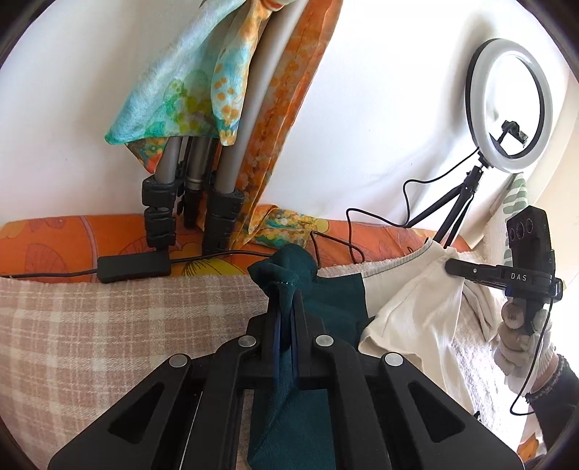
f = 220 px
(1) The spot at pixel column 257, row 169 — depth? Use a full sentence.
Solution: The depth of the spot at pixel column 257, row 169 is 16.6 centimetres.
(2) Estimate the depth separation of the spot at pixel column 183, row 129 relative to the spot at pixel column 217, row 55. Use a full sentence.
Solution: The spot at pixel column 183, row 129 is more remote from the camera than the spot at pixel column 217, row 55 by 3.0 centimetres.
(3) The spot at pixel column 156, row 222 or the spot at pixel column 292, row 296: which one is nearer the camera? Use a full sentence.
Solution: From the camera's viewpoint, the closer of the spot at pixel column 156, row 222 and the spot at pixel column 292, row 296 is the spot at pixel column 292, row 296.
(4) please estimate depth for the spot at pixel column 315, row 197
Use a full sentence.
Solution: The estimated depth of the spot at pixel column 315, row 197 from the camera is 27.8 centimetres.
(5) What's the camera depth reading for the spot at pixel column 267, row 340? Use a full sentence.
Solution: Measured from the camera, the spot at pixel column 267, row 340 is 7.9 centimetres away.
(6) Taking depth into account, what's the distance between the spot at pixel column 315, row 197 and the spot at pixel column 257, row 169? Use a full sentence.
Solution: Measured point to point, the spot at pixel column 315, row 197 and the spot at pixel column 257, row 169 are 12.8 centimetres apart.
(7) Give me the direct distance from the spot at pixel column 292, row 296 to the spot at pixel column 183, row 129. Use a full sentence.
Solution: Measured in 3D, the distance from the spot at pixel column 292, row 296 to the spot at pixel column 183, row 129 is 11.0 centimetres.
